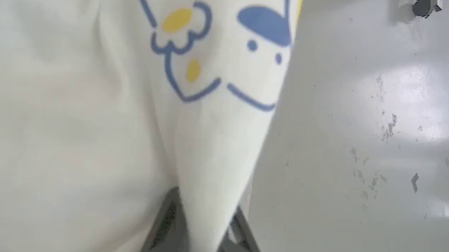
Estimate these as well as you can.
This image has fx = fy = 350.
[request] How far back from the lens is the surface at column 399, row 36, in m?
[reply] approximately 1.141 m
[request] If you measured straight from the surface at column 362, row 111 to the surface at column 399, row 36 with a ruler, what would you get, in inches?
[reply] approximately 12.8 in
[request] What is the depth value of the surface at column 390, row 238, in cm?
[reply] approximately 100.3 cm
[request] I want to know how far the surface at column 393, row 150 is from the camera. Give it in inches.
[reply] approximately 41.7 in
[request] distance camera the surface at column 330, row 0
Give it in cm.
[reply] approximately 94.6 cm
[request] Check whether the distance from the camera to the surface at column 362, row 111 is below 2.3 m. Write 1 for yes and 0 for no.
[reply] 1
